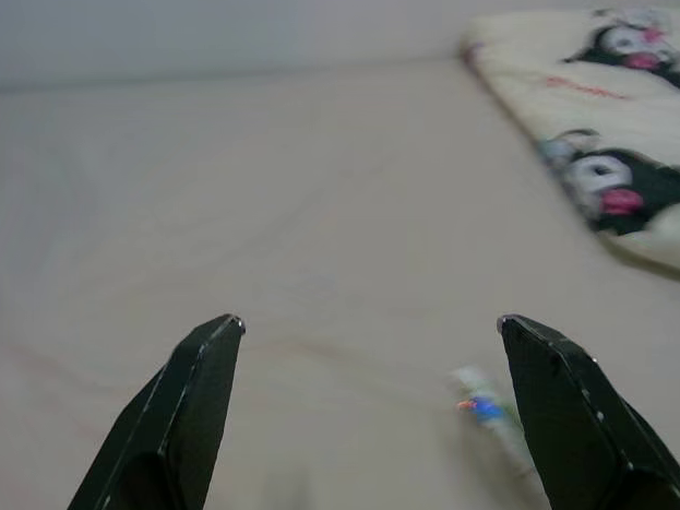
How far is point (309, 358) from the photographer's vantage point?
0.433 meters

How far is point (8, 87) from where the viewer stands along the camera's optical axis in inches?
32.44

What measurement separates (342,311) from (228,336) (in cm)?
37.2

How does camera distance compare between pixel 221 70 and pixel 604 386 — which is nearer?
pixel 604 386

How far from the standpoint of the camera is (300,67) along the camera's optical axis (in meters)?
0.868

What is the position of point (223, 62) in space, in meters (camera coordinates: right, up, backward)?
(-0.225, 0.370, -0.856)

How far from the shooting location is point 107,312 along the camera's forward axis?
46.5 centimetres

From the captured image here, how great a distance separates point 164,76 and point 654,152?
81.8cm

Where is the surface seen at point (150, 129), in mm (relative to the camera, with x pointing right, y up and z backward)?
(-321, 212, -751)

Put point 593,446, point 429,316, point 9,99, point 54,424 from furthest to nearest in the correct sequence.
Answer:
1. point 9,99
2. point 429,316
3. point 54,424
4. point 593,446

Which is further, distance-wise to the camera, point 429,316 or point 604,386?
point 429,316

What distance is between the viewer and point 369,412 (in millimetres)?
398

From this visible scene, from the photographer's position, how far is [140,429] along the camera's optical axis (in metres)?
0.069

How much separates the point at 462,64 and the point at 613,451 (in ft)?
3.079

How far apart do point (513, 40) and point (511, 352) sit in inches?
34.78

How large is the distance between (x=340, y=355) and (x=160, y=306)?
0.650 ft

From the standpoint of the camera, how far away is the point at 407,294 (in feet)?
1.609

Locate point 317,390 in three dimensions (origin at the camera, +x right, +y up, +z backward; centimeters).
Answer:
(-2.1, -12.5, -41.1)

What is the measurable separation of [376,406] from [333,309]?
0.376 ft

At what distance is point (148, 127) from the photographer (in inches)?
29.64

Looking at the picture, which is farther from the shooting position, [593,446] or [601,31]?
[601,31]

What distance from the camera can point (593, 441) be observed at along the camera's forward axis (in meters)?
0.072

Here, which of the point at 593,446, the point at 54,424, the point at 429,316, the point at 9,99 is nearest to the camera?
the point at 593,446
